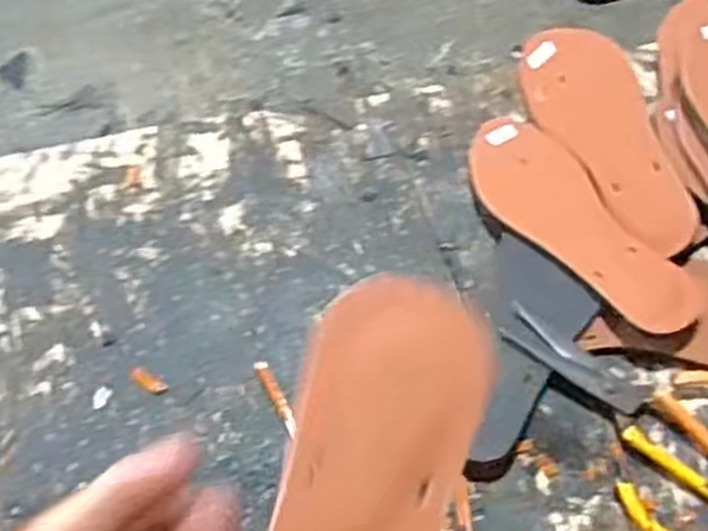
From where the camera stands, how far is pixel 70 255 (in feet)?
2.313

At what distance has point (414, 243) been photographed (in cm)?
71.5

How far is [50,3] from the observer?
835mm

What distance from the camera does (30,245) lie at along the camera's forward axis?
71.1 centimetres

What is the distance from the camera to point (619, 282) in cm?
64.6

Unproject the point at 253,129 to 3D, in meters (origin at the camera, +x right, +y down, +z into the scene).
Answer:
(-0.086, -0.118, 0.762)

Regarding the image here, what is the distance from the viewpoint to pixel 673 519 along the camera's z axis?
60.7cm

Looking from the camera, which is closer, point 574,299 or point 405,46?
point 574,299

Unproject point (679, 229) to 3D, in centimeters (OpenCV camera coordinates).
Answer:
(25.6, -2.8, 65.6)

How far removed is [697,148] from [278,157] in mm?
347

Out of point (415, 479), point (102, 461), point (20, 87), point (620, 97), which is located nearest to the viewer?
point (415, 479)

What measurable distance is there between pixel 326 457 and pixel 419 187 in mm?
455

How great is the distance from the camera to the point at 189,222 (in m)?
0.721

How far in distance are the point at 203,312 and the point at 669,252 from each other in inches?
14.41

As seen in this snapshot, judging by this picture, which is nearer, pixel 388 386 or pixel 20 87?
pixel 388 386

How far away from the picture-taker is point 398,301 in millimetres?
316

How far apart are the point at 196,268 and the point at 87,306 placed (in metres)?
0.085

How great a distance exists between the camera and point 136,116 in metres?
0.779

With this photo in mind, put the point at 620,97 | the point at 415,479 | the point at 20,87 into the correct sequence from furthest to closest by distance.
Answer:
the point at 20,87 → the point at 620,97 → the point at 415,479

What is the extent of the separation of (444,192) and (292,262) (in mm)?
142

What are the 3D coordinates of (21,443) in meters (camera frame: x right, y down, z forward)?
(-0.232, 0.126, 0.636)

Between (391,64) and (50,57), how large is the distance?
30.6cm

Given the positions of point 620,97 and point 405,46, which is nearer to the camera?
point 620,97
